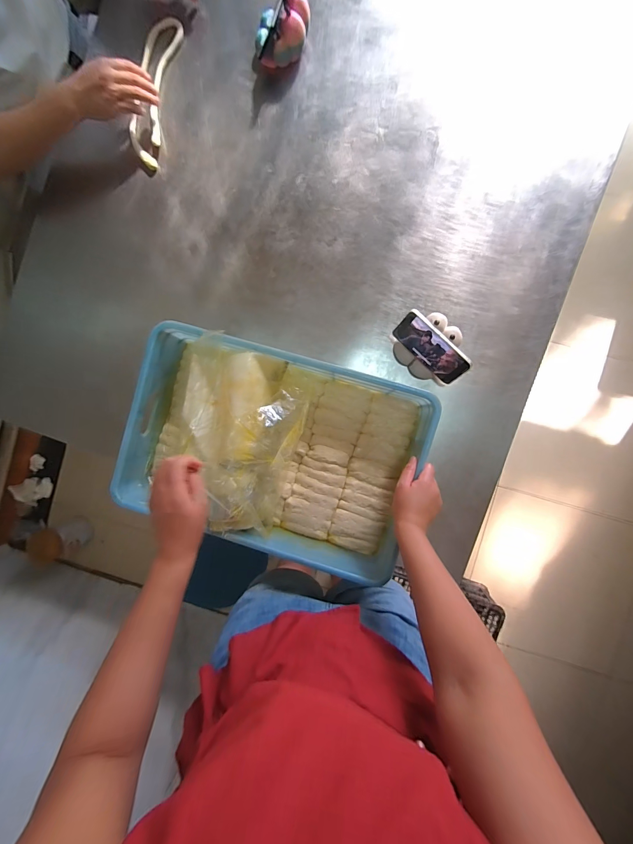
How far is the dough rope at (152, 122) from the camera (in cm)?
66.6
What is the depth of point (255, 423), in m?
0.484
